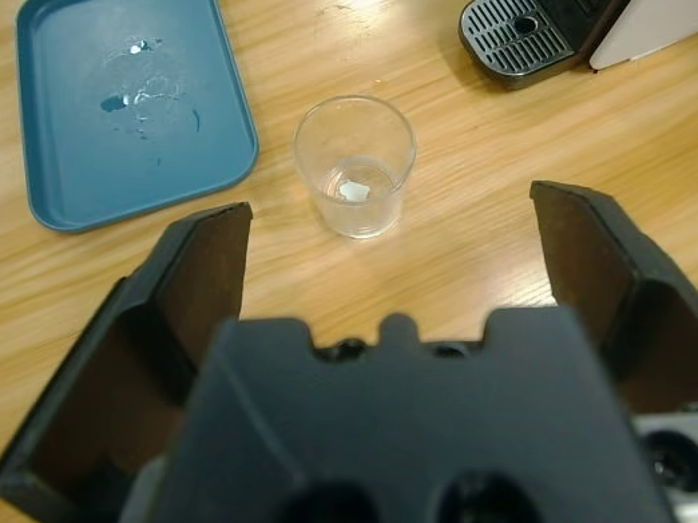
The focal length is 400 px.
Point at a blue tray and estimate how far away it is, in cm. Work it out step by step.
Location: (118, 90)
Edge pixels: (22, 122), (233, 58)
Span in pixels = √((233 − 22)² + (122 − 58)²) = 220 px
Physical span ≈ 17.2 cm
Distance = focal length × physical span / span in pixels = 400 × 17.2 / 220 = 31.3 cm
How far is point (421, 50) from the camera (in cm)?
35.0
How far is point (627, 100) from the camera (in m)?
0.342
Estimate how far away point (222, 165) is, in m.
0.311
